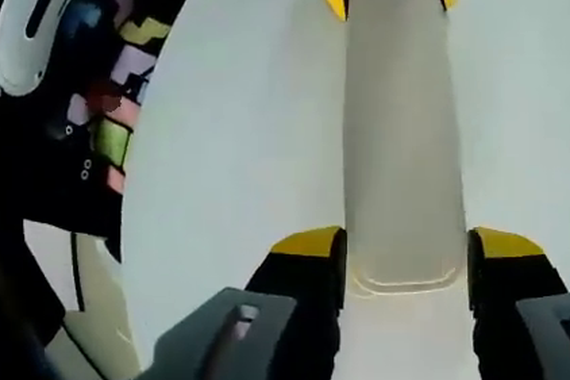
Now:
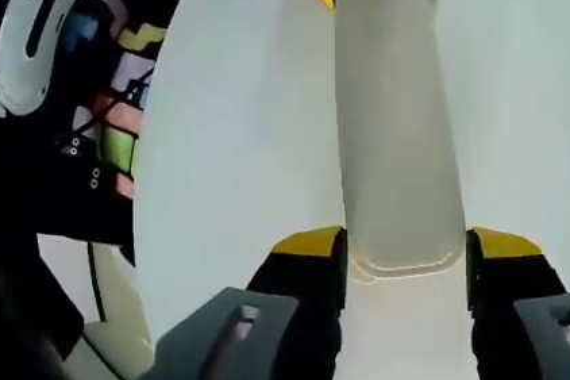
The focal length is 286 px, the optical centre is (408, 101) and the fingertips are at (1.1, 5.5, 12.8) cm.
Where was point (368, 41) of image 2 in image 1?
[384, 53]
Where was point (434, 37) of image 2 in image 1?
[446, 55]
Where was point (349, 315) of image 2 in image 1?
[346, 323]
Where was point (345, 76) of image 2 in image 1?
[358, 87]
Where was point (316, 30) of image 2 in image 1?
[326, 40]
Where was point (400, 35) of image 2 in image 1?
[417, 50]
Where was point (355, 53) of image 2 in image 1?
[370, 65]
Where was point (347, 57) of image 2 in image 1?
[362, 68]
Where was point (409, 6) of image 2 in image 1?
[422, 22]
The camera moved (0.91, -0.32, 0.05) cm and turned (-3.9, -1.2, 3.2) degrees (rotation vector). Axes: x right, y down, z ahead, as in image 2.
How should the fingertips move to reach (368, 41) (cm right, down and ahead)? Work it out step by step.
Match in image 1: (384, 53)
Lens distortion: too large to triangulate
Depth by eye ≈ 14.9 cm
Right of the camera = (x - centre x) × depth / focal length = (368 - 408) × 14.9 / 286 = -2.1 cm
Down from the camera = (y - centre y) × depth / focal length = (41 - 101) × 14.9 / 286 = -3.1 cm
Offset = (right, down, depth) - fingertips = (-2.1, -3.1, 14.9) - (1.1, 5.5, 12.8) = (-3.2, -8.6, 2.1) cm
Between the fingers? no
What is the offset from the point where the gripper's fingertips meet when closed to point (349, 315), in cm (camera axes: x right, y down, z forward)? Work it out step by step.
Match in image 1: (346, 323)
Lens distortion: too large to triangulate
Depth by eye ≈ 13.3 cm
Right of the camera ≈ -3.5 cm
Down from the camera ≈ 12.8 cm
Offset = (right, down, depth) - fingertips = (-3.5, 12.8, 13.3) - (1.1, 5.5, 12.8) = (-4.6, 7.3, 0.5) cm
Between the fingers? no
